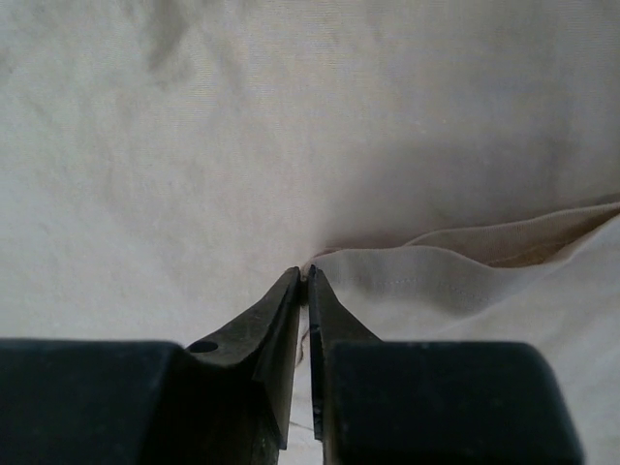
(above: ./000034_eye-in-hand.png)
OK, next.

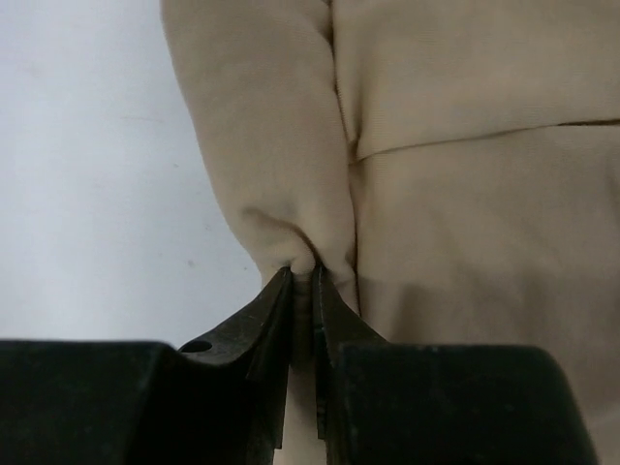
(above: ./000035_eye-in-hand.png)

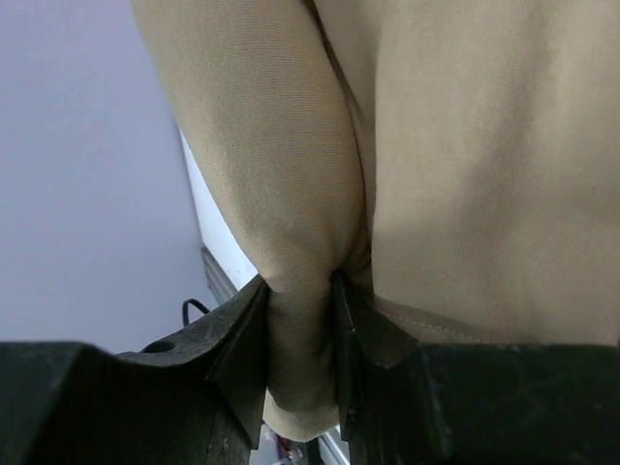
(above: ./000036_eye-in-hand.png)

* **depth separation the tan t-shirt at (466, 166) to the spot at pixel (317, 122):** 32 mm
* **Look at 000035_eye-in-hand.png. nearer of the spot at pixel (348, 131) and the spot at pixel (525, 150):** the spot at pixel (525, 150)
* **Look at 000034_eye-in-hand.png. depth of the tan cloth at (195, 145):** 156 mm
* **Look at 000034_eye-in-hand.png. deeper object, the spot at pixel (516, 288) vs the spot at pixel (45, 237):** the spot at pixel (45, 237)
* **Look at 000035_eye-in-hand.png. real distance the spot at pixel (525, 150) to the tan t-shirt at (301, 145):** 70 mm
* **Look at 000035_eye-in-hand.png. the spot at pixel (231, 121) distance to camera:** 132 mm
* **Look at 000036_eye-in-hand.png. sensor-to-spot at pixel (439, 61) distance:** 89 mm
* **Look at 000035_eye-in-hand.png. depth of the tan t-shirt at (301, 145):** 130 mm
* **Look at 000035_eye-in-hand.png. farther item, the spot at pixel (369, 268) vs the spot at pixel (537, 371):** the spot at pixel (369, 268)
